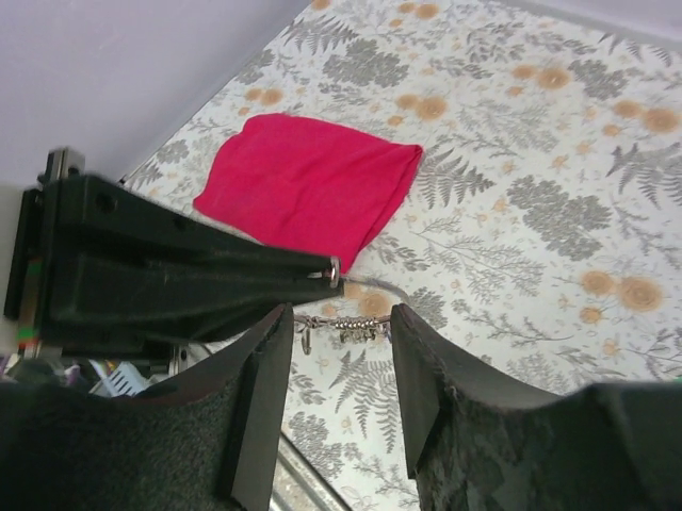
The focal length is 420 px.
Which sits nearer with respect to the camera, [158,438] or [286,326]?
[158,438]

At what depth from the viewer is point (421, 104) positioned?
625mm

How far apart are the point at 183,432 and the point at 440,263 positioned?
0.483m

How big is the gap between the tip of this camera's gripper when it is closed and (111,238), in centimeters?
9.1

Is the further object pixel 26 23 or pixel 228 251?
pixel 26 23

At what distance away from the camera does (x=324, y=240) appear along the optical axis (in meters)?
0.554

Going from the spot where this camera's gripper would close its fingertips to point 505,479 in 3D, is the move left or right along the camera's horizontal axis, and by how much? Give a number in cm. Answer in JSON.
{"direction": "right", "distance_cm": 2.2}

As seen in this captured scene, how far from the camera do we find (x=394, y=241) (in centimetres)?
54.2

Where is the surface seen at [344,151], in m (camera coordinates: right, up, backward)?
(0.000, 0.157, -0.603)

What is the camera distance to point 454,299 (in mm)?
490

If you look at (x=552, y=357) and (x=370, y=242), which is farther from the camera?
(x=370, y=242)

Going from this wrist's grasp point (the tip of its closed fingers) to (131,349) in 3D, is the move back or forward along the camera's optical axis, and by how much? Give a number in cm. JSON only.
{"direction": "forward", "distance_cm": 2.6}

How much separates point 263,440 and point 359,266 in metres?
0.446

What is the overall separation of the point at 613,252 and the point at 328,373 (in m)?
0.352

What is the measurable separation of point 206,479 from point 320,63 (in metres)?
0.759

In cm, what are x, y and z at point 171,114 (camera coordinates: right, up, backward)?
(-33.0, 27.7, -78.7)

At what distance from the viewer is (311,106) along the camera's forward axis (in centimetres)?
68.3

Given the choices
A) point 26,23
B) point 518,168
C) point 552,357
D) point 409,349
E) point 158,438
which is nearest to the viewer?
point 158,438

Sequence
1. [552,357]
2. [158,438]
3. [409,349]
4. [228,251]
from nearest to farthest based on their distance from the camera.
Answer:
[158,438] → [409,349] → [228,251] → [552,357]

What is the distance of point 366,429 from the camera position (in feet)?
1.497

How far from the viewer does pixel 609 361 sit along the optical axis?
0.422 metres

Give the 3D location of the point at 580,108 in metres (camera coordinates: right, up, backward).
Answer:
(0.315, 0.204, -0.552)

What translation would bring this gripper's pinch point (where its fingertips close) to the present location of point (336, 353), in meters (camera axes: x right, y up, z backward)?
(-0.010, -0.094, -0.351)

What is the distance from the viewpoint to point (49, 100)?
0.643 metres

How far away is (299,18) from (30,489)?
0.901m

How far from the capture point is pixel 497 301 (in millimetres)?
476

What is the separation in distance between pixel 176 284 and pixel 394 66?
2.025ft
